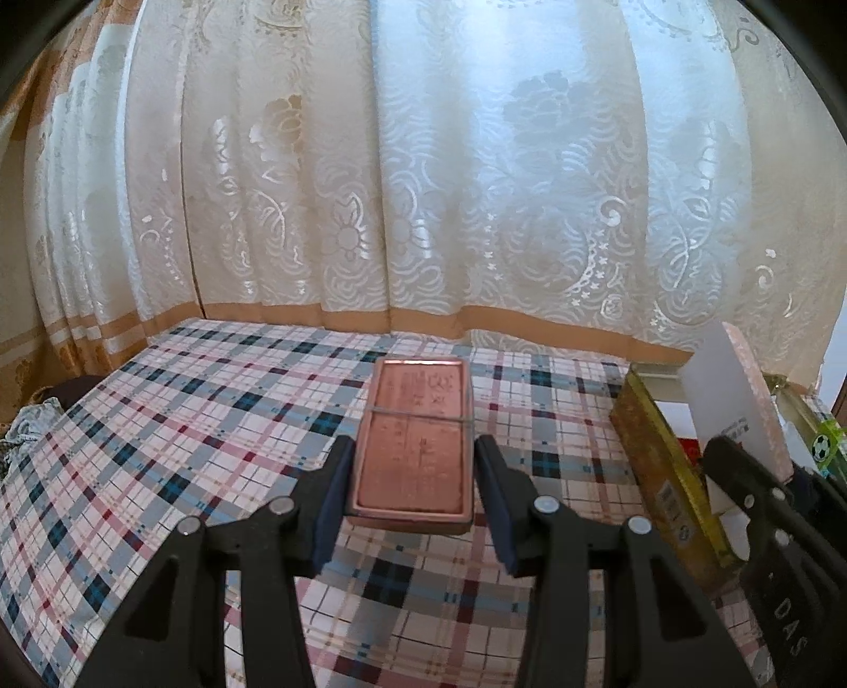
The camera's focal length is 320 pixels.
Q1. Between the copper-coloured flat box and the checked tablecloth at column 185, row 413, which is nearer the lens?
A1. The copper-coloured flat box.

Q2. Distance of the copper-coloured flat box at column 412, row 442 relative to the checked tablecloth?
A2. 25.1 centimeters.

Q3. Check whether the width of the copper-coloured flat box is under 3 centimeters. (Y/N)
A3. N.

